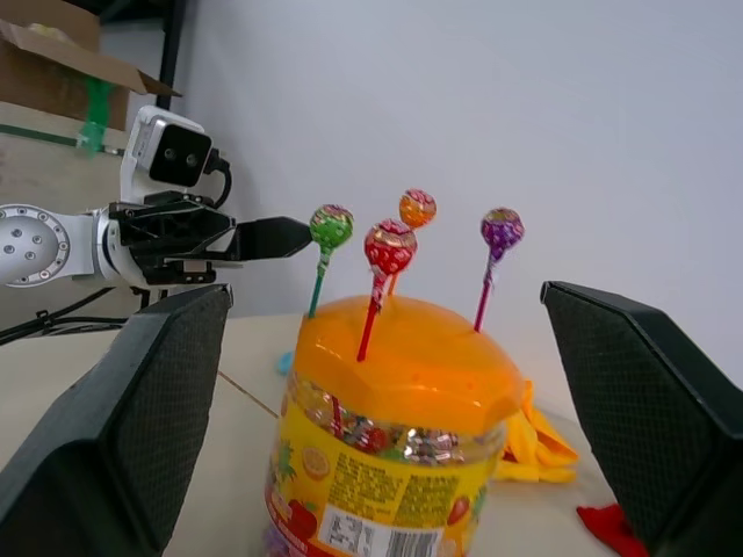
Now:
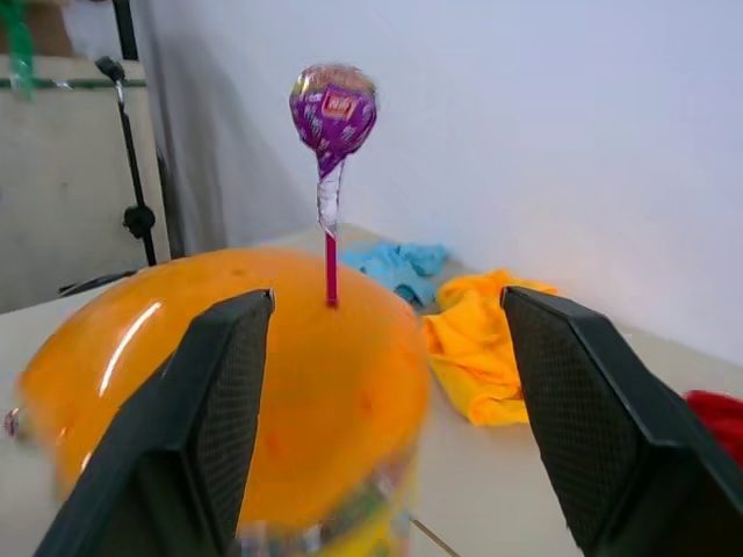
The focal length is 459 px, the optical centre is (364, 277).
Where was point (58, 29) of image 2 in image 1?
[123, 109]
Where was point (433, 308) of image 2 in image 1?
hidden
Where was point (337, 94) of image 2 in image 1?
moved
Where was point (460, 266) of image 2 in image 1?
hidden
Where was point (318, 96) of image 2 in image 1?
moved
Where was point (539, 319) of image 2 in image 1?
on the gripper
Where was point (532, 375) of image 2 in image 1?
on the gripper
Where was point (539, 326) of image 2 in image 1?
on the gripper
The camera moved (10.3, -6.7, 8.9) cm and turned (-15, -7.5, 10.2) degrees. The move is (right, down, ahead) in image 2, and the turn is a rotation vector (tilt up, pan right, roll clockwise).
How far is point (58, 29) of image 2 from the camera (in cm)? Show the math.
Same point in image 1: (123, 109)
Lens distortion: small
With the camera's turn undone = (123, 109) rotated by (15, 7.5, -10.2) degrees = (133, 19)
Shift in x = 133 − 58 = 75 px
Pixels from centre = 133 − 364 = -231 px
Depth = (focal length × move right − pixels from centre × move ahead) ÷ shift = (459 × 10.3 − (-231) × 8.9) ÷ 75 = (4727.7 − (-2055.9)) ÷ 75 = 6783.6 ÷ 75 = 90.4 cm
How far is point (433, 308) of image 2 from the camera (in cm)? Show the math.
Same point in image 1: hidden, so can't triangulate
Depth by eye ≈ 59.4 cm
